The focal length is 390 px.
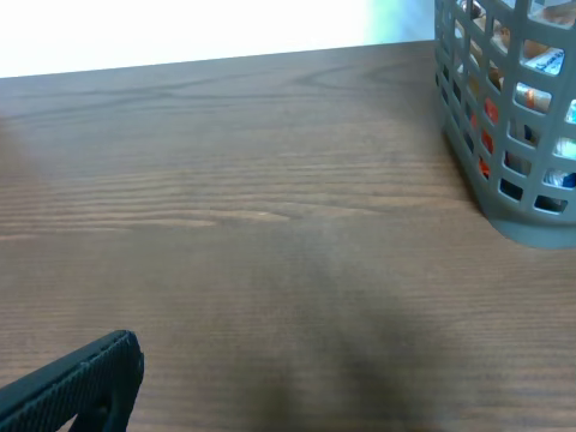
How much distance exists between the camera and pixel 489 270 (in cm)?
26.2

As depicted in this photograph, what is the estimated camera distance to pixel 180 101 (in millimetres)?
511

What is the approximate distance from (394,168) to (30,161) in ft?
1.285

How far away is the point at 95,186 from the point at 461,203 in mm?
344

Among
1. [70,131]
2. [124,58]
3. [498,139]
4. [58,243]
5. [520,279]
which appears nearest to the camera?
[498,139]

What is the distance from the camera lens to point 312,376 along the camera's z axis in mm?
231

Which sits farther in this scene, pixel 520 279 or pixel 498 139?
pixel 520 279

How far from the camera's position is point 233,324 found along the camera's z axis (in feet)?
0.870

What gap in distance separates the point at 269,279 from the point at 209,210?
3.86 inches

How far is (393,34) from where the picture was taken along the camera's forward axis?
1.825 feet

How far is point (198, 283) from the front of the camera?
294 millimetres

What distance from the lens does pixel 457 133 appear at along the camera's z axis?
324 millimetres

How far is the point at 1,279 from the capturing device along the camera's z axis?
0.328 m

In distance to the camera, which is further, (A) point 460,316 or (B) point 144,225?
(B) point 144,225

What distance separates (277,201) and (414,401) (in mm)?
196

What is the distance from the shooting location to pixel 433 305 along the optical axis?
25.0 cm

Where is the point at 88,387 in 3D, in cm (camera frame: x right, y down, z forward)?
(-4.0, 3.4, 8.2)

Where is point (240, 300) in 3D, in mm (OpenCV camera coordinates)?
(-32, 59, 278)

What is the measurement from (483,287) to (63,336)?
0.288 m

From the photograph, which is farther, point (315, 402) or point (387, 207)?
point (387, 207)

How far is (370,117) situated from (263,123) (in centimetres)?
12.0

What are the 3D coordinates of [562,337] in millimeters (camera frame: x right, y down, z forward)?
(167, 74, 220)

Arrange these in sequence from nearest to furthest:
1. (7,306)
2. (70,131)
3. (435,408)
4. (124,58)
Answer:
(435,408), (7,306), (70,131), (124,58)
